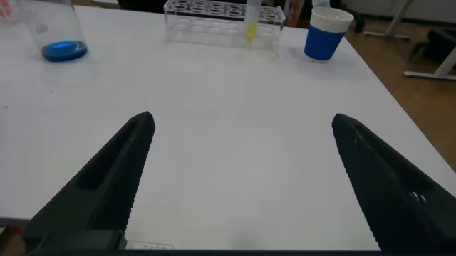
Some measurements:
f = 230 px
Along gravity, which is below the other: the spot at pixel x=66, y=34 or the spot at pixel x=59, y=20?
the spot at pixel x=66, y=34
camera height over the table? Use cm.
22.1 cm
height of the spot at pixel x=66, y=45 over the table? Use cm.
2.9 cm
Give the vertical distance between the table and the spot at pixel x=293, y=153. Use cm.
0.0 cm
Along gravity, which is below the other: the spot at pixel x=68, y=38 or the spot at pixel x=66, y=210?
the spot at pixel x=68, y=38
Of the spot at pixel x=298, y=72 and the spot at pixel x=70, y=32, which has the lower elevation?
the spot at pixel x=298, y=72
